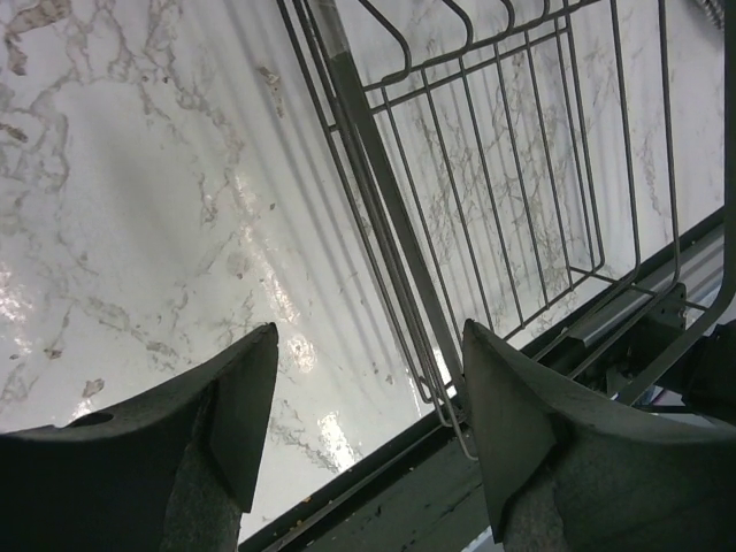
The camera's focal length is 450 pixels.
lateral move to align with the dish rack at (478, 213) = right 3 inches
